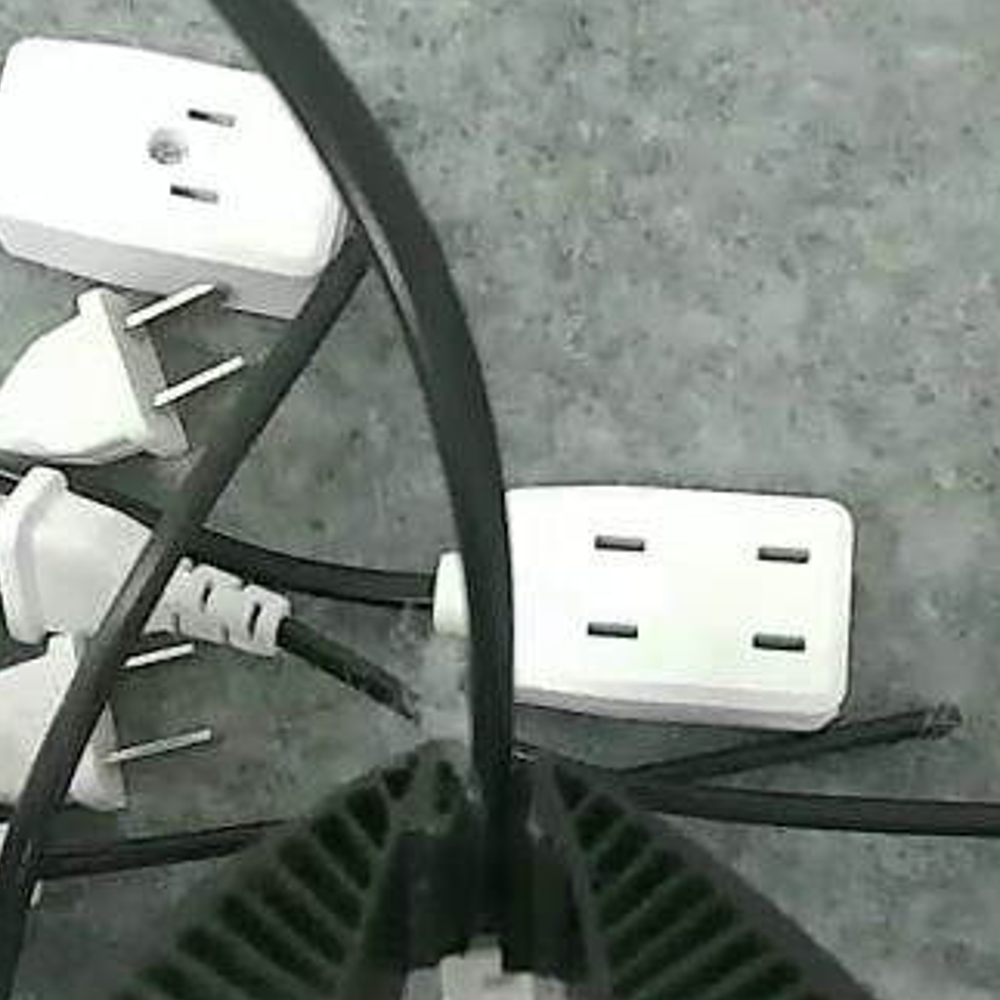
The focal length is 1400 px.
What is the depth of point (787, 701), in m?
0.183
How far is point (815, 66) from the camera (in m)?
0.223
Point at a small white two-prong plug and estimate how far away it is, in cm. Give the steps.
Location: (85, 397)
Opposite edges: (82, 295), (87, 463)
Size in pixels = √((87 - 82)² + (463 - 295)²) = 168 px
Physical size ≈ 2.4 cm
Distance = focal length × physical size / size in pixels = 1400 × 2.4 / 168 = 20.0 cm
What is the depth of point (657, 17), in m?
0.225
